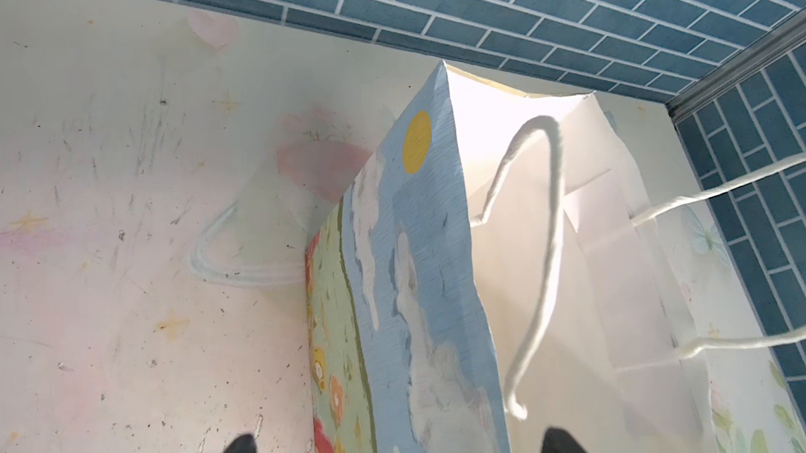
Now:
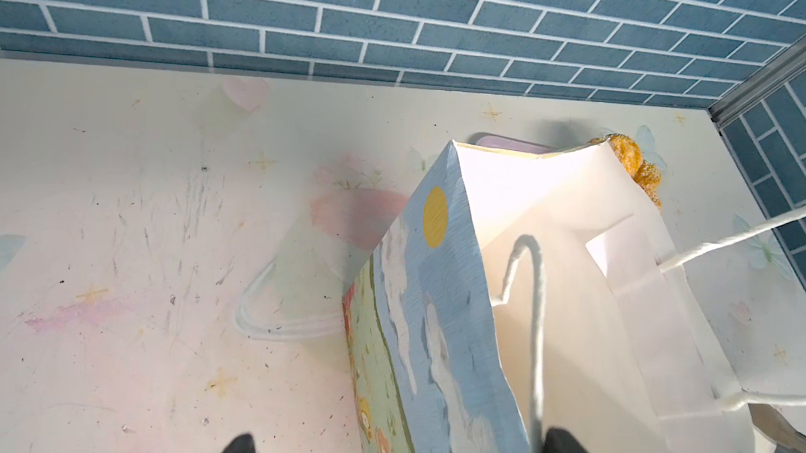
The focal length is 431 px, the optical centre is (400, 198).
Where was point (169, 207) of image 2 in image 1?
[121, 139]
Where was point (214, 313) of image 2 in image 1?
[167, 253]
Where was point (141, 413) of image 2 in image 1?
[80, 350]
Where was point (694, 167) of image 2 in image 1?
[650, 156]
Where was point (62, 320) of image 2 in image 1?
out of view
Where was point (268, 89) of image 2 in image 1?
[237, 29]
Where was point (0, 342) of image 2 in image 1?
out of view
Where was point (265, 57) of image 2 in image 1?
out of view
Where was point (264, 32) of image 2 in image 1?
out of view
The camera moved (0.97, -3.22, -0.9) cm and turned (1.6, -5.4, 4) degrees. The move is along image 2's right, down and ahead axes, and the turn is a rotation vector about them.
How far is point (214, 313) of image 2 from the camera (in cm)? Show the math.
Match in image 1: (167, 253)
Lens distortion: small, but non-square pixels can throw off triangulation
Estimated depth ≈ 40.6 cm
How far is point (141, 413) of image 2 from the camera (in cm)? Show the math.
Match in image 1: (80, 350)
Lens distortion: small, but non-square pixels can throw off triangulation
Estimated depth ≈ 35.8 cm
